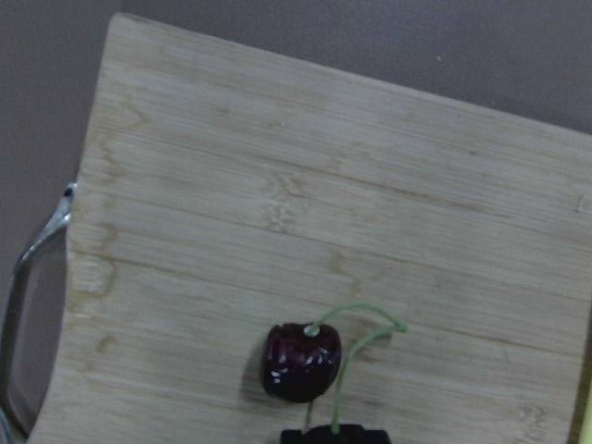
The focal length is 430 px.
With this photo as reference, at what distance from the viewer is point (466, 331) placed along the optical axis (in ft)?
0.527

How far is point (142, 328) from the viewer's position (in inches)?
5.92

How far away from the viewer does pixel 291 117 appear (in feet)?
0.500

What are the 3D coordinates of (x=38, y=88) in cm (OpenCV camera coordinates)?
(-9.7, -5.0, 16.1)

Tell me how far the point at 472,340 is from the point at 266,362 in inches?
3.05

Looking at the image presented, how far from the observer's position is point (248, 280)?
15.3 centimetres

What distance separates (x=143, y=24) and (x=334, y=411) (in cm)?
15.2

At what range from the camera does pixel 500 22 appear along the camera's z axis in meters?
0.175

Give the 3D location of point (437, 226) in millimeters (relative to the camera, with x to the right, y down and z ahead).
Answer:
(52, 2, 158)

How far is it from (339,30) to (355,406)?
14.4 centimetres

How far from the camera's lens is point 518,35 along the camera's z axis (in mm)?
176

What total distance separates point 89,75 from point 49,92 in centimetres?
1.6

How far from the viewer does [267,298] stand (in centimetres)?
15.4

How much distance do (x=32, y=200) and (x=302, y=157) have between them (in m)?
0.103

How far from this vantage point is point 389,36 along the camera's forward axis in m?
0.171

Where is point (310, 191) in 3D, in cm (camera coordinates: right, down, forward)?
(0.5, -1.0, 15.4)

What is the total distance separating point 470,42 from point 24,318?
0.206 m

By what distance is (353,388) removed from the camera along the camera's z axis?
0.517 ft
